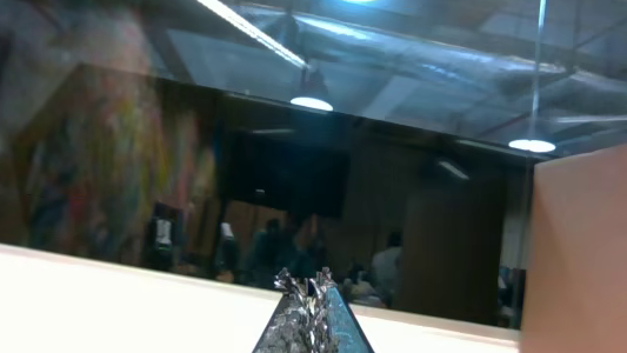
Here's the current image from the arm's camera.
pixel (x=409, y=11) depth value (metres) ... 1.208
pixel (x=66, y=73) camera range (metres) ... 1.012
real distance pixel (x=367, y=173) to pixel (x=66, y=73) (metres) ... 0.860
pixel (x=366, y=94) depth value (metres) ... 1.132
depth at pixel (x=39, y=47) (metres) ... 1.015
pixel (x=454, y=178) depth (metres) ... 1.059
depth of pixel (x=378, y=233) (metres) ... 1.014
depth at pixel (x=367, y=173) (metres) ... 1.045
